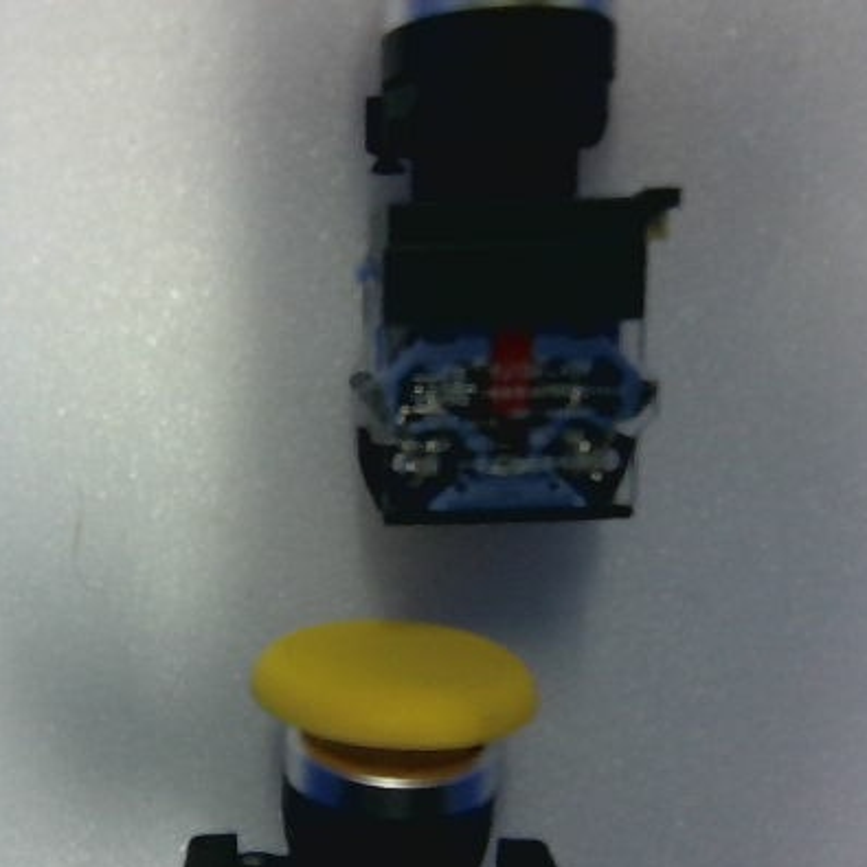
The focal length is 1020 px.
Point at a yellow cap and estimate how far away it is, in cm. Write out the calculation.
Position in the image: (387, 685)
Opposite edges: (253, 685), (534, 685)
Apparent span = 534 − 253 = 281 px
Real span ≈ 3.8 cm
Depth = focal length × real span / apparent span = 1020 × 3.8 / 281 = 13.8 cm
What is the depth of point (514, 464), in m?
0.129
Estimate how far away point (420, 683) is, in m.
0.133
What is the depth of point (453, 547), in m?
0.160
